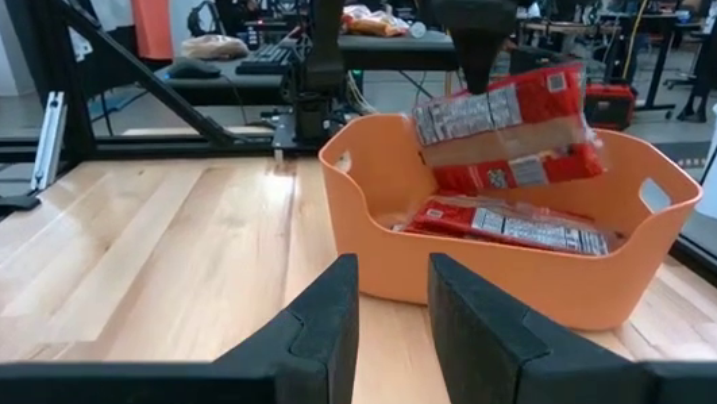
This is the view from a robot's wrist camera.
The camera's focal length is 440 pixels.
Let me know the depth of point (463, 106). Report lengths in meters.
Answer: Estimated at 0.408 m.
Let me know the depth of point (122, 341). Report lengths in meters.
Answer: Estimated at 0.335 m.
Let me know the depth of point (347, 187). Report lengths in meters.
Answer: Estimated at 0.331 m.
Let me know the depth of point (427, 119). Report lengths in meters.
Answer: Estimated at 0.439 m.
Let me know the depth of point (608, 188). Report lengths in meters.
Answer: Estimated at 0.422 m.
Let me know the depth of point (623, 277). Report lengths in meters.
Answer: Estimated at 0.304 m.
